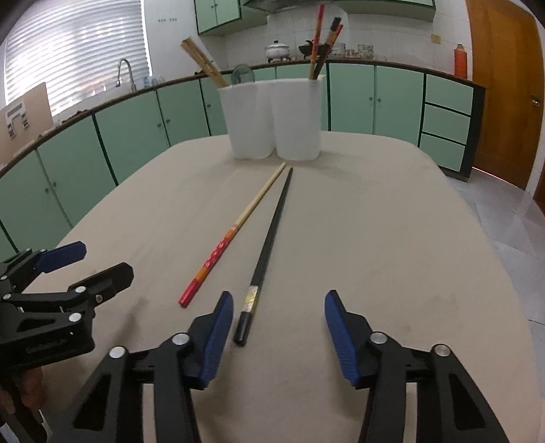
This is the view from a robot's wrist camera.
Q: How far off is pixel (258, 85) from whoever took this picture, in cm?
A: 26.1 cm
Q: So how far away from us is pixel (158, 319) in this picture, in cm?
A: 12.8 cm
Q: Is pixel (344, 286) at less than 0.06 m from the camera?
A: no
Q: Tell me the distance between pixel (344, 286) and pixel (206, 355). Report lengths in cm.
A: 9.9 cm
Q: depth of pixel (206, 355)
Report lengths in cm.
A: 6.8 cm
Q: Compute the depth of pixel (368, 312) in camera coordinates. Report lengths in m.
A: 0.118 m
